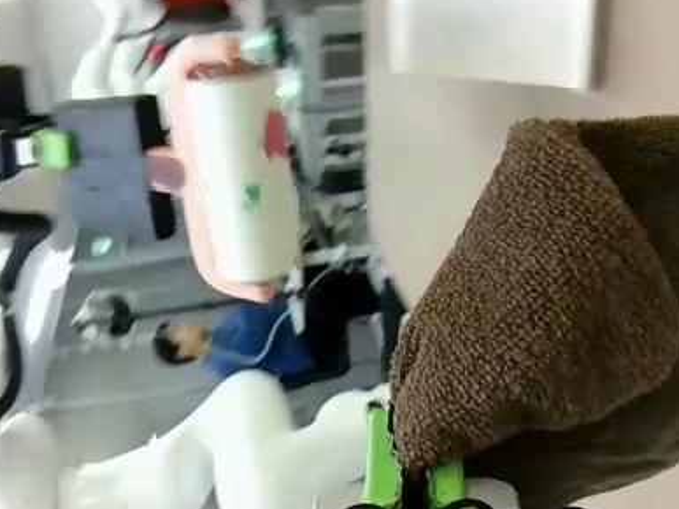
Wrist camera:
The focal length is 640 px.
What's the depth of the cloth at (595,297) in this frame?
About 10.7 centimeters.
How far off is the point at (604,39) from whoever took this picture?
About 30.5 centimeters.
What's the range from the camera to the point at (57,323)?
About 455.6 centimeters.
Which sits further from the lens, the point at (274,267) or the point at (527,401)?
The point at (274,267).
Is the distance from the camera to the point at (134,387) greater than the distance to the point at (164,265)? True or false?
False.
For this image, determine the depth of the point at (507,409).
About 11.0 centimeters.
